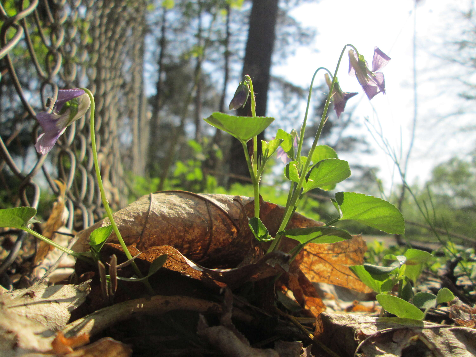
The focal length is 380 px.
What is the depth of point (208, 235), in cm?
20.3
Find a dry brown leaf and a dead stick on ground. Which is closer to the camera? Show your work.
Dry brown leaf: pixel (227, 243), depth ≈ 20.6 cm
Dead stick on ground: pixel (143, 306), depth ≈ 17.1 cm
Compare the depths: 17.1 < 20.6
Answer: dead stick on ground
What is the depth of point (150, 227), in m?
0.197
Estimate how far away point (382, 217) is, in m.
0.185
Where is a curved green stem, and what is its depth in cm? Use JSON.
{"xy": [308, 159], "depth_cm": 18.1}
